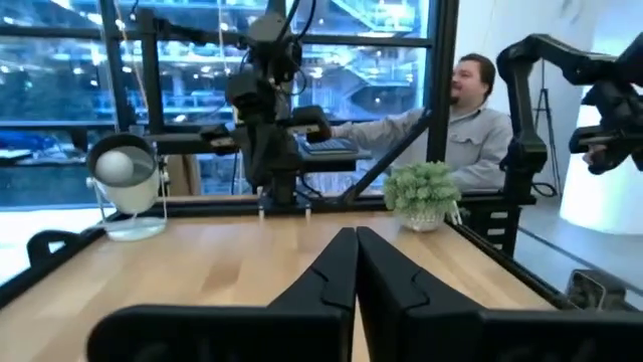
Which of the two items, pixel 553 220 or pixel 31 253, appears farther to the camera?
pixel 553 220

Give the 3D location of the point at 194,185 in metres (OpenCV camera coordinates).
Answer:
(-1.129, 0.008, 2.818)

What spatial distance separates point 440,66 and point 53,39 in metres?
3.474

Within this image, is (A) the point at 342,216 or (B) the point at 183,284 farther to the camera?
(A) the point at 342,216

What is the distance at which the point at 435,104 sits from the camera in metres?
0.733

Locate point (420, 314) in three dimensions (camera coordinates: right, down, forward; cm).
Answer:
(1.7, 2.3, 5.7)

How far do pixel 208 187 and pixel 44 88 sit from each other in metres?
1.712

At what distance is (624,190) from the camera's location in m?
2.841

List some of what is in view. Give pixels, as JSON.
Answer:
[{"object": "person", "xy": [472, 115]}]

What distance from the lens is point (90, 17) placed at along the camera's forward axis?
2.750 m

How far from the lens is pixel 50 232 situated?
1.844 ft

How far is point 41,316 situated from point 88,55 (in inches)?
129.72

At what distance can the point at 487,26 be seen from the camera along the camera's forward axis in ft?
9.081

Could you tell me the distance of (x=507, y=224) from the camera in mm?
824

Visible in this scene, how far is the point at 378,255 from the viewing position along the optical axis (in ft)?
0.276

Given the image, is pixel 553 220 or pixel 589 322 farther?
pixel 553 220

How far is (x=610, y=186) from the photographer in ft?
9.508

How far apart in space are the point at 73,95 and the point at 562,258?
170.97 inches
